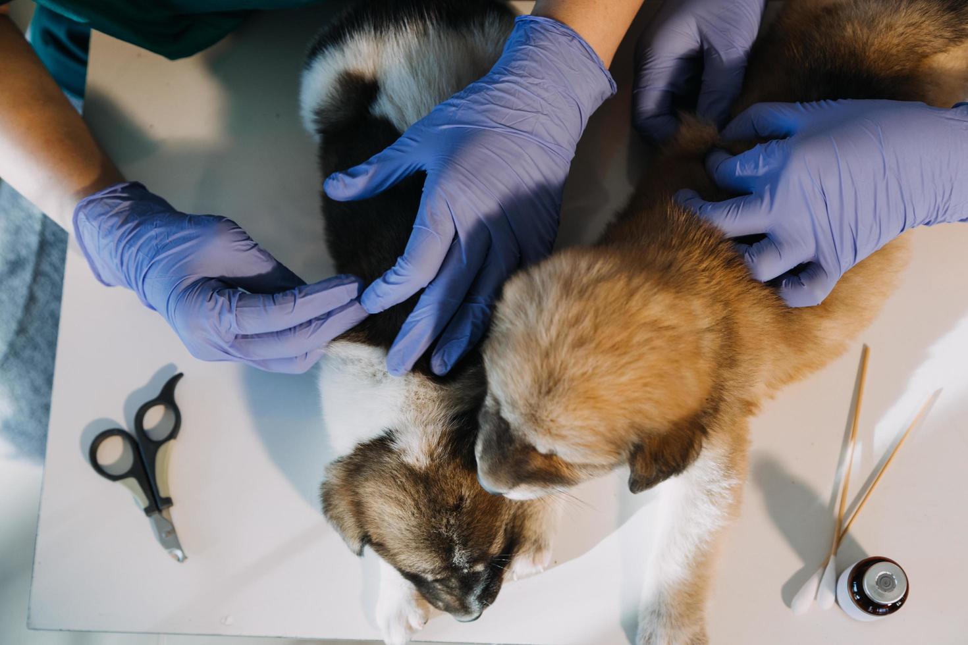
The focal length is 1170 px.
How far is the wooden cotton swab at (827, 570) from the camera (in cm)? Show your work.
Opposite edges: (869, 348), (795, 613)
Physical size parallel to the image plane ≈ 14.5 cm
Apparent size = √((869 - 795)² + (613 - 348)²) = 275 px
Depth = focal length × physical size / apparent size = 1170 × 14.5 / 275 = 61.7 cm
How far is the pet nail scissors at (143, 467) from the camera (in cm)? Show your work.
Opposite edges: (176, 372), (180, 562)
Physical size parallel to the image plane ≈ 10.2 cm
Apparent size = √((180 - 176)² + (562 - 372)²) = 190 px
Depth = focal length × physical size / apparent size = 1170 × 10.2 / 190 = 62.8 cm
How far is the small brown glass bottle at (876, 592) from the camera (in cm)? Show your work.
Opposite edges: (836, 588), (909, 588)
Physical size parallel to the image plane ≈ 3.8 cm
Apparent size = 909 - 836 = 73 px
Depth = focal length × physical size / apparent size = 1170 × 3.8 / 73 = 60.9 cm
